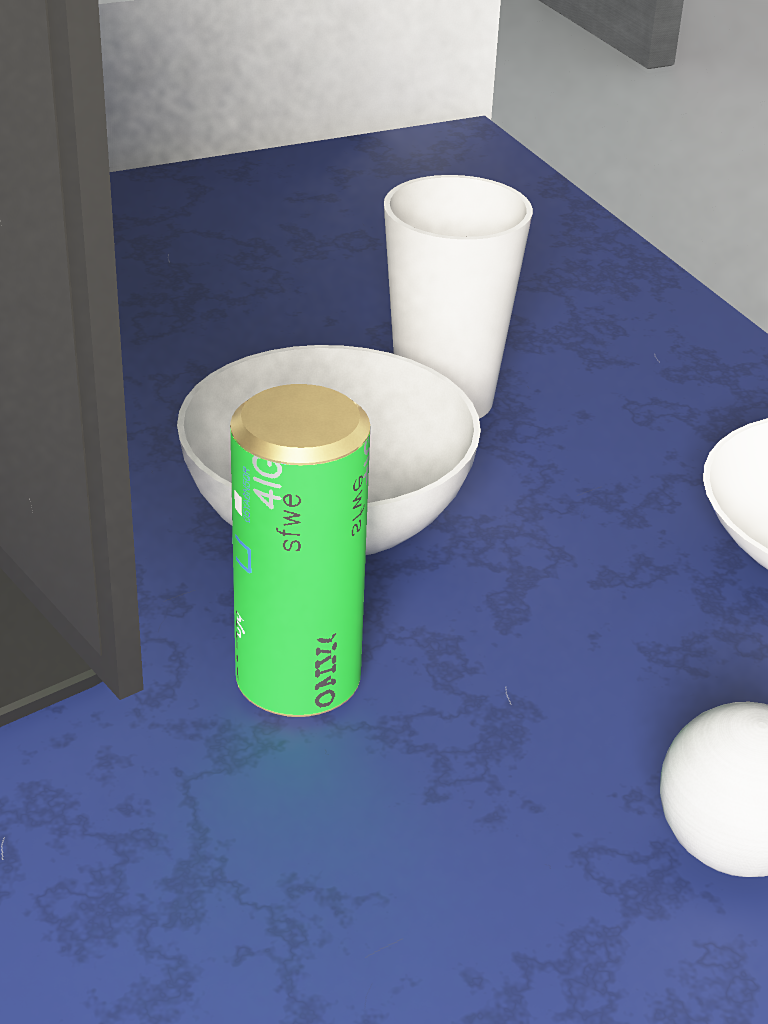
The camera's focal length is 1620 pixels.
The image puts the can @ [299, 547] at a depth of 61.7 cm.
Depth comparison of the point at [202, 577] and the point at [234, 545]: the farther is the point at [202, 577].
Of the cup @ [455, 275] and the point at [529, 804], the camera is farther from the cup @ [455, 275].
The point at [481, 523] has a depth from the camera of 78.9 cm.
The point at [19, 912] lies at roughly 58.5 cm from the camera.
